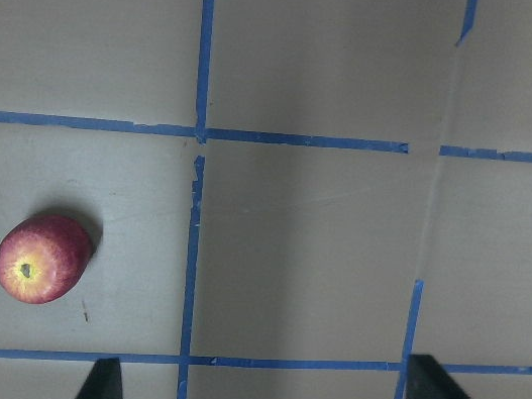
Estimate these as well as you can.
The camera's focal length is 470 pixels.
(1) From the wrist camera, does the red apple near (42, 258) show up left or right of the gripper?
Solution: Left
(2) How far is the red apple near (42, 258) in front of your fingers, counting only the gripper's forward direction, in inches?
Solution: Around 9.1 in
